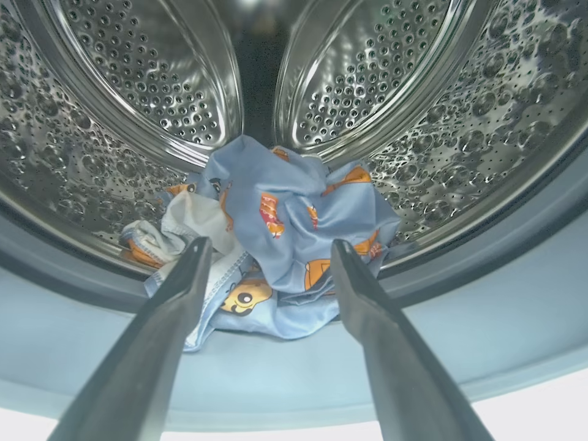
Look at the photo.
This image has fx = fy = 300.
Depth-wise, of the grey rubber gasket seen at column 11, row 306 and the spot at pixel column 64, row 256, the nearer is the grey rubber gasket seen at column 11, row 306.
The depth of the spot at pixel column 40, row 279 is eighteen centimetres.
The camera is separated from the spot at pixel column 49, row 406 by sixteen centimetres.
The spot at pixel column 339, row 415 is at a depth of eighteen centimetres.
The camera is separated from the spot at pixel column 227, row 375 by twenty centimetres.
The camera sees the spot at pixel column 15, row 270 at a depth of seventeen centimetres.
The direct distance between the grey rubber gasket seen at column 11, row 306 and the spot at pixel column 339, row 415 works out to twenty centimetres.
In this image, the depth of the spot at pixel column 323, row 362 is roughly twenty centimetres.
